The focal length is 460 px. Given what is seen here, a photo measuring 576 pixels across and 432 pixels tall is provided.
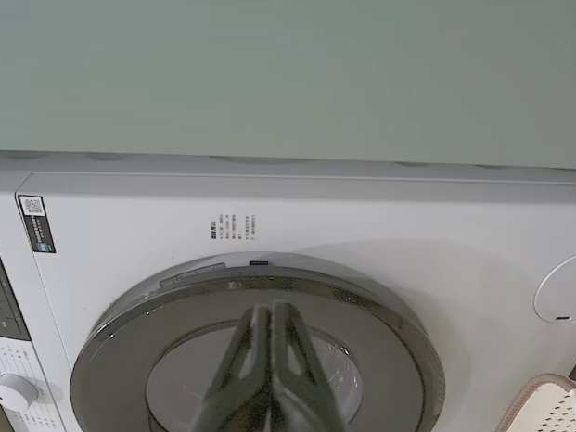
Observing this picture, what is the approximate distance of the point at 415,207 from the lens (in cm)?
46.7

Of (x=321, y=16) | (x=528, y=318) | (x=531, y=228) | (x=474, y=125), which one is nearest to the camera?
(x=321, y=16)

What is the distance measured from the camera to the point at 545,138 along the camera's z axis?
450 mm

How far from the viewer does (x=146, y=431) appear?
59.8 cm

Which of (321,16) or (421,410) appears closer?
(321,16)

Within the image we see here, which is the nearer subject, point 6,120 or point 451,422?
point 6,120

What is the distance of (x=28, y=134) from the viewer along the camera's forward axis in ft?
1.345

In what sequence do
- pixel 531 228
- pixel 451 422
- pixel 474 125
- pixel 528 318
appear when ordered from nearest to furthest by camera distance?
pixel 474 125
pixel 531 228
pixel 528 318
pixel 451 422

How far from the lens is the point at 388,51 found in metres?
0.397

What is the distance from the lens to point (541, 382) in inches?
20.59

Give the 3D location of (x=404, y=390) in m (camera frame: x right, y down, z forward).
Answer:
(0.145, 0.220, 0.560)

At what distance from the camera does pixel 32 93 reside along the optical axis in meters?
0.392

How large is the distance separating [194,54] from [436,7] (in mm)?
203

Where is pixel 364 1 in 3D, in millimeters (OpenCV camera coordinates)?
(61, -172, 376)

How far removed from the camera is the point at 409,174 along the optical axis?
481 millimetres

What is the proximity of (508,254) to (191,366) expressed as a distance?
40.3 cm

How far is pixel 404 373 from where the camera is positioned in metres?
0.541

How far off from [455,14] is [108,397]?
56.5cm

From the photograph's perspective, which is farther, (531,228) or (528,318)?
(528,318)

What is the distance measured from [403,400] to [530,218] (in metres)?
0.272

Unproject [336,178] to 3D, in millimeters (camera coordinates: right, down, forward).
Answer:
(48, -37, 469)

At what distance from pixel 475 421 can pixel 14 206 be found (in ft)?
2.231

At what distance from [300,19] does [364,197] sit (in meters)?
0.178
